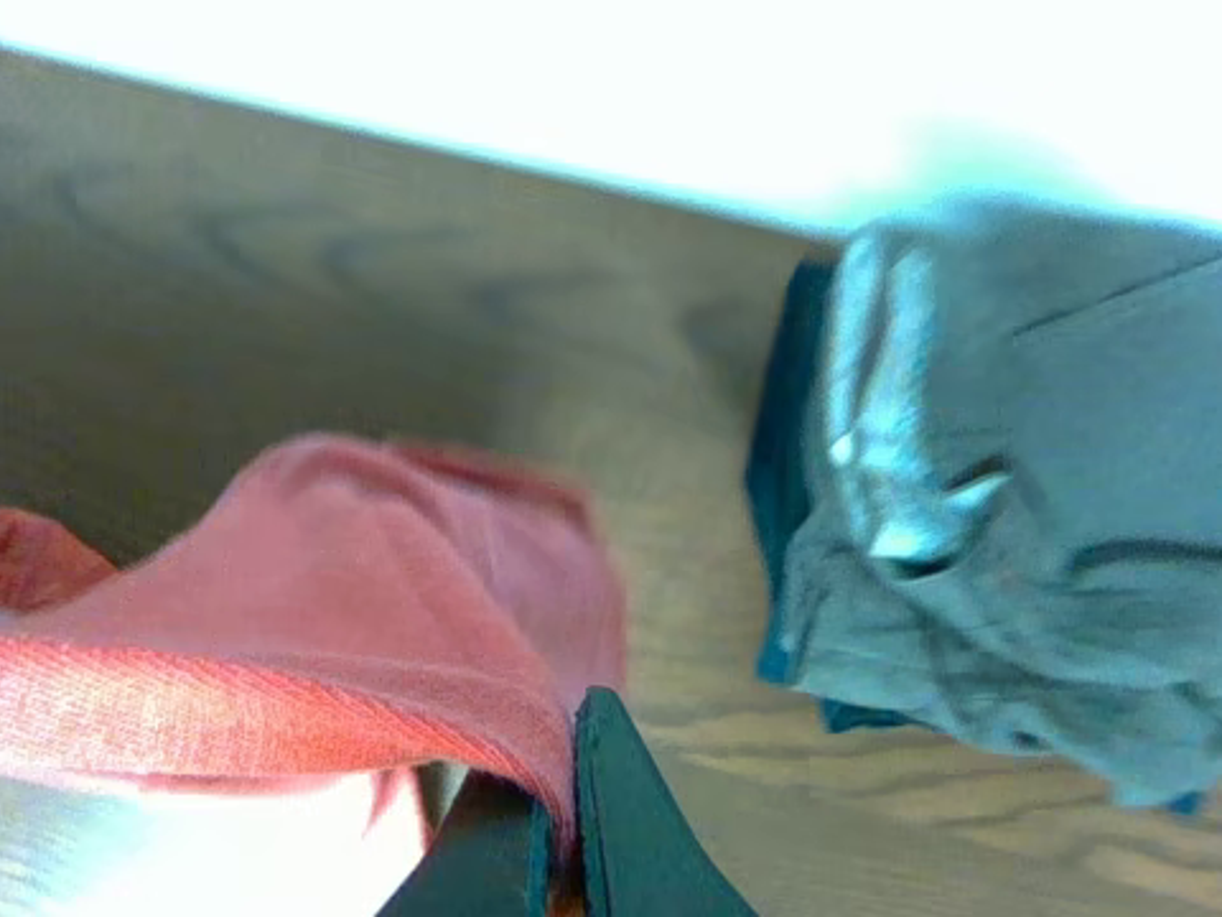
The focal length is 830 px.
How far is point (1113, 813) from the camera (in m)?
0.453
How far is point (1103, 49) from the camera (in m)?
0.373
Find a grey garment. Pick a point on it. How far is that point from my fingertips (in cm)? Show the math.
Where the fingertips would meet: at (555, 758), depth ≈ 9.5 cm
Grey garment: at (1065, 551), depth ≈ 42.4 cm
Forward = object depth - fingertip depth = 42.4 - 9.5 = 32.9 cm
Right of the fingertips ≈ 26.2 cm
Down from the fingertips ≈ 1.5 cm
Distance = sqrt(forward^2 + right^2 + down^2) = sqrt(32.9^2 + 26.2^2 + 1.5^2) = 42.1 cm
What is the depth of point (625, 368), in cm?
52.9
